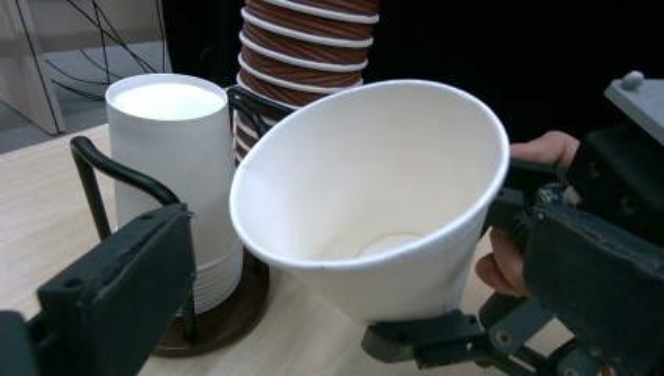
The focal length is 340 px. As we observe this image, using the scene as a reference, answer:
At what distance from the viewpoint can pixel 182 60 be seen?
1.334 m

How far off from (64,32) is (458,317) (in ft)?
5.492

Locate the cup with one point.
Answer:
[368,195]

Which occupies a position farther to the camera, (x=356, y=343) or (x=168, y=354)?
(x=356, y=343)

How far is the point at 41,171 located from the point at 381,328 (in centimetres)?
34.3

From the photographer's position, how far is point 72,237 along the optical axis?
10.17 inches

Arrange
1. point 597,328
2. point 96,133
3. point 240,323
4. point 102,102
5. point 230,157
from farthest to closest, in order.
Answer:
point 102,102 > point 96,133 > point 240,323 > point 230,157 > point 597,328

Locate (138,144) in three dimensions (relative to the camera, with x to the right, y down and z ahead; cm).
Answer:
(-8.4, -1.9, 14.8)

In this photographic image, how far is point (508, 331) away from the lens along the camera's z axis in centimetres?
13.1

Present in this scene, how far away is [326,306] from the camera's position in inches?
9.93

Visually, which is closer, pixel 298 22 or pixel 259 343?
pixel 298 22

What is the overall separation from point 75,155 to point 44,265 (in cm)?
13.3

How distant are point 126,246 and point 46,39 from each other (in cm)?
164.6

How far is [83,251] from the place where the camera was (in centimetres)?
25.0

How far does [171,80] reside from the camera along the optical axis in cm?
17.5

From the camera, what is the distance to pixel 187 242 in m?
0.083

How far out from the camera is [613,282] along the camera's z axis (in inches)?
2.44

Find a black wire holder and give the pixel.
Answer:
[118,168]

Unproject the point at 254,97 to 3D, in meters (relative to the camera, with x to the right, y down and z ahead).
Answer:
(-0.048, -0.057, 0.214)
